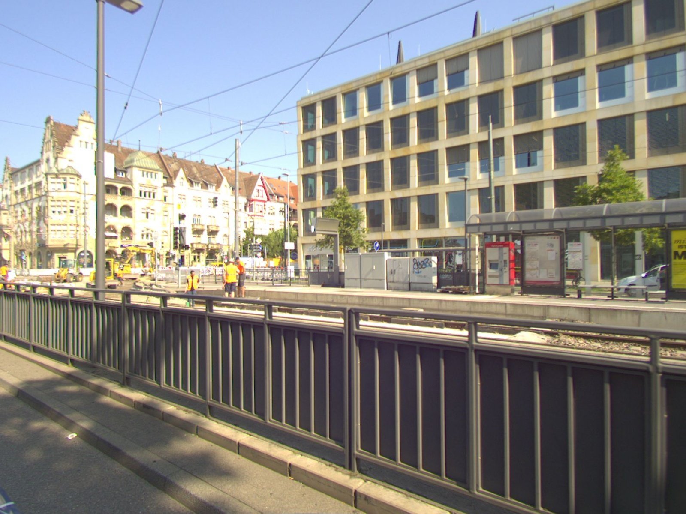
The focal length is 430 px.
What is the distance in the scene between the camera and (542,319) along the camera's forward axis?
39.1 ft

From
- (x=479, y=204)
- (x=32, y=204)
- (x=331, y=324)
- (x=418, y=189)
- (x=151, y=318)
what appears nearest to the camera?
(x=151, y=318)

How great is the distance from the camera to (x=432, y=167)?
125 ft

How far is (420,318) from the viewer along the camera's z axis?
37.4 ft

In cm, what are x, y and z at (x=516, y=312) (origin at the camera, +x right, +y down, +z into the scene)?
(477, 151, 1227)

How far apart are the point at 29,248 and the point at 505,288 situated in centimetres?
7991

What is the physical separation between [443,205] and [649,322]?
27.3 meters

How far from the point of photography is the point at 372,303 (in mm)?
15069

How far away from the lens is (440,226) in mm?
37388

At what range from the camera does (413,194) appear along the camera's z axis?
38.9 metres

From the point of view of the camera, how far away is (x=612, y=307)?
11.0 m

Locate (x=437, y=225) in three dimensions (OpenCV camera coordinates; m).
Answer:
(8.19, -2.70, 37.86)

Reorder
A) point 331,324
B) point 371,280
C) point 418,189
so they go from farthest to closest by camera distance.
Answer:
point 418,189 → point 371,280 → point 331,324

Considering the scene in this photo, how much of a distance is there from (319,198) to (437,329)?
1409 inches

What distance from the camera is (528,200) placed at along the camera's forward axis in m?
33.6

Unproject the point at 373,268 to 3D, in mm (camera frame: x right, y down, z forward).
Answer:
(1396, 530, 20093)

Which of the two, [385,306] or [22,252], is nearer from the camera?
[385,306]

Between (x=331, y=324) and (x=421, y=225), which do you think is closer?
(x=331, y=324)

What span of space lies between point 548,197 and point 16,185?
86398 mm

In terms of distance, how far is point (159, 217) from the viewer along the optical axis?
241 feet

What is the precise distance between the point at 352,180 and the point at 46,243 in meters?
50.1

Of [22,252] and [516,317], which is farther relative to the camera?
[22,252]

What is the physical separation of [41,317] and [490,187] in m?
28.7
